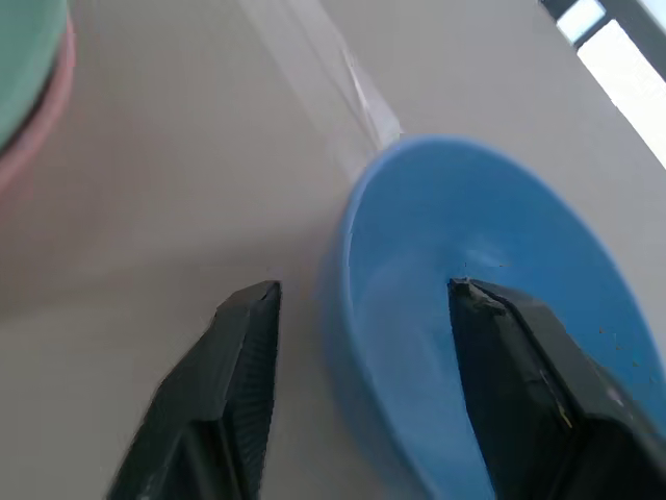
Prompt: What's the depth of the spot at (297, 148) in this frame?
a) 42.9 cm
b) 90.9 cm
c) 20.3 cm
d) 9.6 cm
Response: c

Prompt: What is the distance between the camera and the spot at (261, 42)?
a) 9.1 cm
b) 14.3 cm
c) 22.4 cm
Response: c

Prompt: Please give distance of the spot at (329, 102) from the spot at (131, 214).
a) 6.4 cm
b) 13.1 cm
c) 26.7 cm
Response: b

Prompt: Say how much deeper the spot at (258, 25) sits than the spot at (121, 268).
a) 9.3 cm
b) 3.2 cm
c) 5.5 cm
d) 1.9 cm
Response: a

